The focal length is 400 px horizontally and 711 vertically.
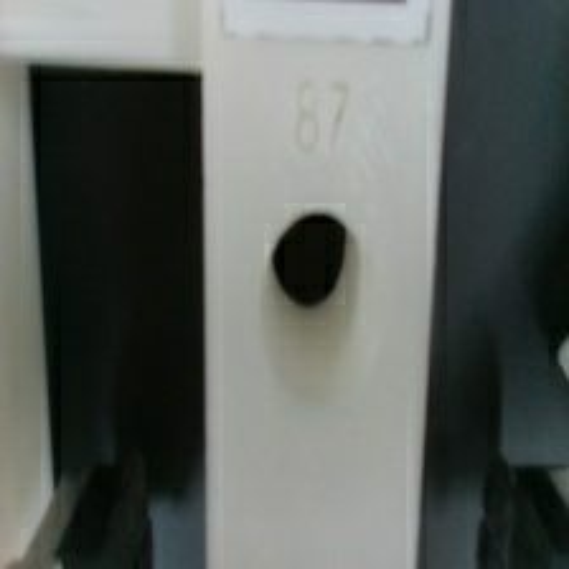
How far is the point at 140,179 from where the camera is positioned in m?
0.08

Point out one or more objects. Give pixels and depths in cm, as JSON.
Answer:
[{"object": "white bar", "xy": [306, 153], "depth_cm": 5.1}]

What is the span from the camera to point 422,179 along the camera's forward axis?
0.167 ft

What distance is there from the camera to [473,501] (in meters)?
0.09

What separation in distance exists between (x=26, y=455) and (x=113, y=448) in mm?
16

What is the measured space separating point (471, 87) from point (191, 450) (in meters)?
0.07

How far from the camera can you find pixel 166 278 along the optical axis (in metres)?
0.08

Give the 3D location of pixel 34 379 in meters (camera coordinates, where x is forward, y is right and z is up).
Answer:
(0.082, -0.052, -0.011)

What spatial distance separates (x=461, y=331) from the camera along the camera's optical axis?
0.280 feet

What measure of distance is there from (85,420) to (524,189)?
0.10 metres

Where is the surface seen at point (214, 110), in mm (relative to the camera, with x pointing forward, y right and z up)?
(50, -9, 12)

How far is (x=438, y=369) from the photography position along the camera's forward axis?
86 millimetres

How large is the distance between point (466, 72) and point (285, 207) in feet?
0.16

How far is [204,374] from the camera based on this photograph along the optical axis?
8.6cm

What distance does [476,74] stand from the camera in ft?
0.26
